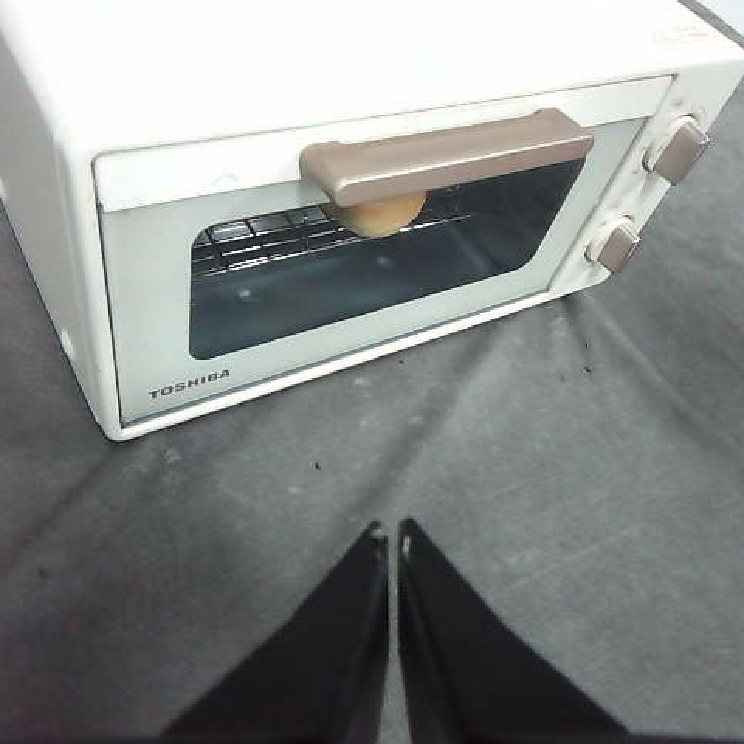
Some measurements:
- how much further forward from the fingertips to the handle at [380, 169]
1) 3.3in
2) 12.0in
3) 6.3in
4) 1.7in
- 3)
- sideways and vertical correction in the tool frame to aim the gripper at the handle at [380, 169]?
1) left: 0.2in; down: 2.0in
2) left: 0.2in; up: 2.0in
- 2)
